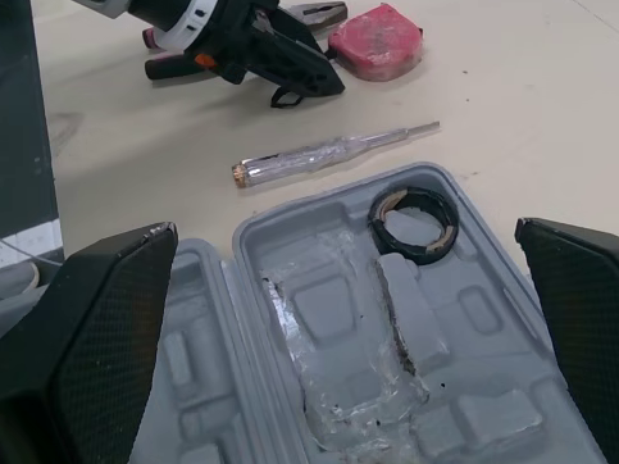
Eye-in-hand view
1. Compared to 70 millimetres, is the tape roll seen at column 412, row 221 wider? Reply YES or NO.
NO.
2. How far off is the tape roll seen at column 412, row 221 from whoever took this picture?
0.264 metres.
